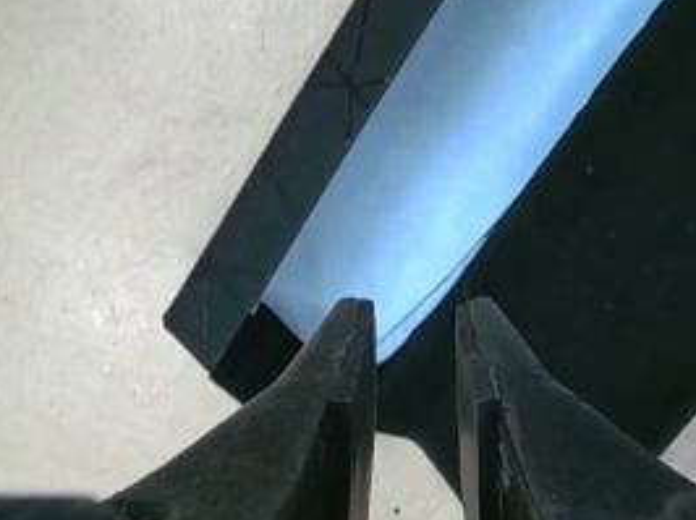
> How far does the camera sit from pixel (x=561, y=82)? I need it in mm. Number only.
226
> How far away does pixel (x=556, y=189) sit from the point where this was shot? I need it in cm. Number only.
23.0
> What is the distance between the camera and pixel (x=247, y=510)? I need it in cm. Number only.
7.6
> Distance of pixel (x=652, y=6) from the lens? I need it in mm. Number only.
216
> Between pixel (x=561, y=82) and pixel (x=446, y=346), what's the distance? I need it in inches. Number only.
2.7
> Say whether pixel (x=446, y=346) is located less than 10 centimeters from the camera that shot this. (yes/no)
no
